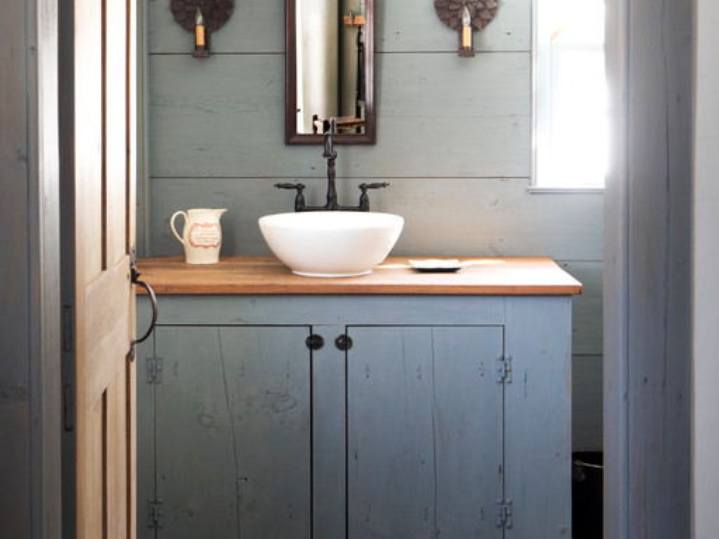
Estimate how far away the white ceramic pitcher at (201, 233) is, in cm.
342.8
